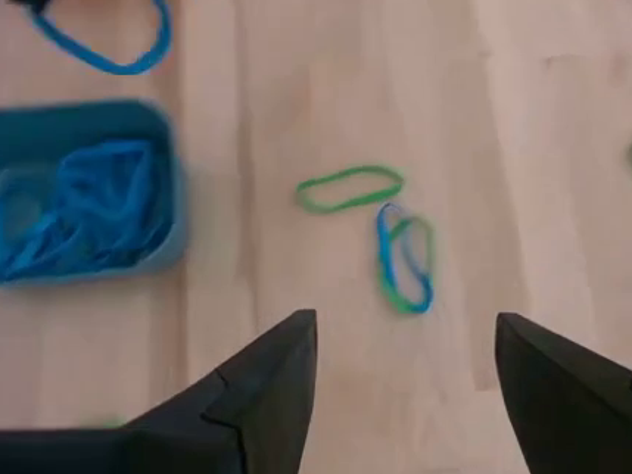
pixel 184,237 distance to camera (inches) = 12.6
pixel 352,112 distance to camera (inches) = 14.2
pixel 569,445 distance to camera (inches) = 2.8
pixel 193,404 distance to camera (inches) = 2.5
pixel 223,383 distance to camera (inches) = 2.8
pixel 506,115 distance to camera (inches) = 14.1
